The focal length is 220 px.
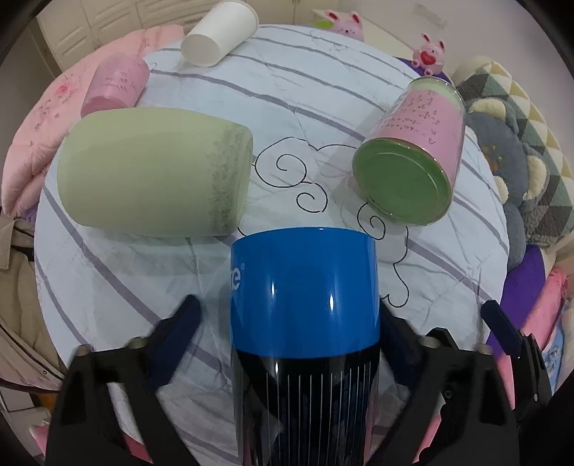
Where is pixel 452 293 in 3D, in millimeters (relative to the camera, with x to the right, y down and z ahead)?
(126, 43, 124)

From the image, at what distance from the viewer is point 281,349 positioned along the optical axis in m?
0.06

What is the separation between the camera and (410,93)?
0.12 metres

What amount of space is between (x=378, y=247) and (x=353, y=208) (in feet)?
0.10

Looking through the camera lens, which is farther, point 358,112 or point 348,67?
point 348,67

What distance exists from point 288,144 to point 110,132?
0.12m

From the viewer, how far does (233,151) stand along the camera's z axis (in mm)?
87

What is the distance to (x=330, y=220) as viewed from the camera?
0.14 m

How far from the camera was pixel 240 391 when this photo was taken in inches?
2.65

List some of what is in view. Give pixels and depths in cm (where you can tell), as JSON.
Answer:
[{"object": "blue cup", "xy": [305, 290], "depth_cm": 6.7}, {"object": "pink blanket", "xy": [43, 118]}, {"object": "small pink cup", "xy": [114, 84]}, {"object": "pale green cup", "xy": [154, 172], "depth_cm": 7.8}, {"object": "white paper cup", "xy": [219, 32]}, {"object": "glass jar", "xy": [412, 153]}]

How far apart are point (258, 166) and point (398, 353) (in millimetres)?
137

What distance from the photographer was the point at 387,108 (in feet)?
0.59

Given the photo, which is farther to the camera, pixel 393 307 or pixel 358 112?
pixel 358 112

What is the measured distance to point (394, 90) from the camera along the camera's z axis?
7.56 inches

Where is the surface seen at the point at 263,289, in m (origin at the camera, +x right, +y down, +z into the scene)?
(-0.006, 0.017, 0.070)

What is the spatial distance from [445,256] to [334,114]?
14.8cm

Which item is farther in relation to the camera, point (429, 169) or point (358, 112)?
point (358, 112)

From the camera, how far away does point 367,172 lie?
122 mm
